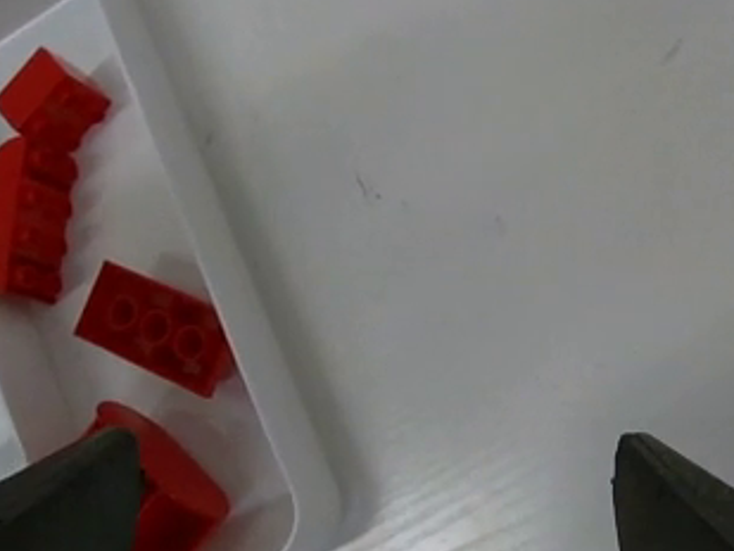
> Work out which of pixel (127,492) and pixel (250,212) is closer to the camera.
Pixel (127,492).
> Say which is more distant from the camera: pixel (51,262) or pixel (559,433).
Pixel (51,262).
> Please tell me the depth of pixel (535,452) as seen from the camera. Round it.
13 inches.
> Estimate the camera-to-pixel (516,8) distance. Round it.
14 inches.
